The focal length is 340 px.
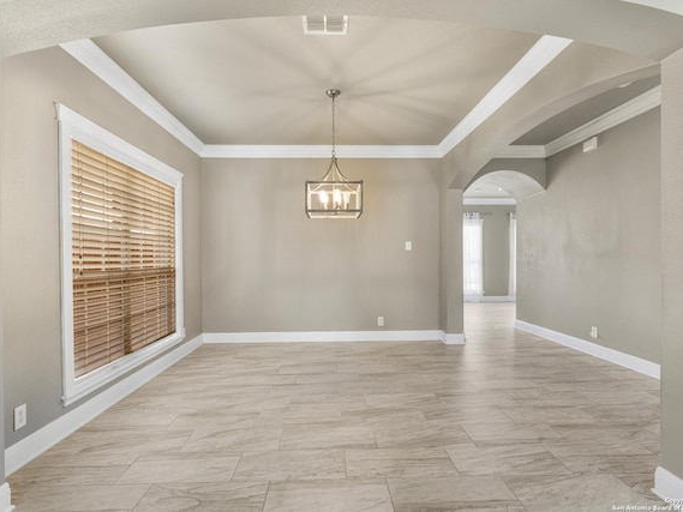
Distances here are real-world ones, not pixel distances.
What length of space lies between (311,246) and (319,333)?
130 cm

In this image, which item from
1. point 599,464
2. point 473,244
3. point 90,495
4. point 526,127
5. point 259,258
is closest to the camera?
point 90,495

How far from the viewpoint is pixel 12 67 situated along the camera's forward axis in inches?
76.7

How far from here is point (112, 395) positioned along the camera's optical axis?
113 inches

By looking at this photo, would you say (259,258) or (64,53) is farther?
(259,258)

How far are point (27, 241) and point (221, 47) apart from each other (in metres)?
1.90

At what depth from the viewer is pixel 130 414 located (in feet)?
8.89

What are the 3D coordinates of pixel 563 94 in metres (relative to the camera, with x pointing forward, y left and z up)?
(2.52, -1.59, 1.16)

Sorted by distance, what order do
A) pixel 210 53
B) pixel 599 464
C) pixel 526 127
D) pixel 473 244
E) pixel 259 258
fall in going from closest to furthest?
pixel 599 464 → pixel 210 53 → pixel 526 127 → pixel 259 258 → pixel 473 244

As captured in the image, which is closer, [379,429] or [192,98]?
[379,429]

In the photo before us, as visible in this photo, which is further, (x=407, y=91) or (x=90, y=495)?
(x=407, y=91)

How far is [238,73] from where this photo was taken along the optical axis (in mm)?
2983

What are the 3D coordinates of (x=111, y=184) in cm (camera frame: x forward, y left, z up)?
(289, 197, 62)

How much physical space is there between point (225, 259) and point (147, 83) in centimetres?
249

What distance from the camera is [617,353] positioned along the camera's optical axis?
4.09 m

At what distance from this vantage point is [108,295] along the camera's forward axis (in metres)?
2.84

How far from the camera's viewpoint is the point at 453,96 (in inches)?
137

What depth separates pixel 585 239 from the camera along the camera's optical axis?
15.2ft

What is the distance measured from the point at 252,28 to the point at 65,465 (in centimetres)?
306

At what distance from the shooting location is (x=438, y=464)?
2.07 metres

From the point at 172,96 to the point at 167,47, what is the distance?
2.89ft

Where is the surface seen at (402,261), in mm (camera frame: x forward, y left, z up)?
(5175, -907, -90)

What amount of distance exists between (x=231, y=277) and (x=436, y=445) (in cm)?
365
